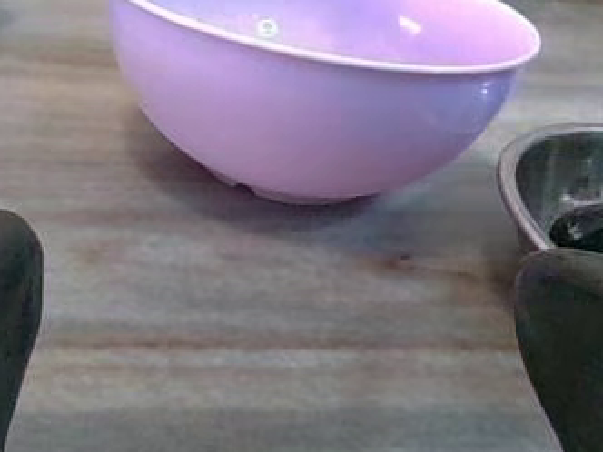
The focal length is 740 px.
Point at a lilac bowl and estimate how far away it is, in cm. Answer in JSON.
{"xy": [320, 73], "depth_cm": 17.7}
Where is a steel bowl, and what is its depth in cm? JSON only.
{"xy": [562, 167], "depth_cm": 24.7}
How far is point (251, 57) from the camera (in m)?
0.179
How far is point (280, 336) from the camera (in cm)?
18.9
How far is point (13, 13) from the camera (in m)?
0.367
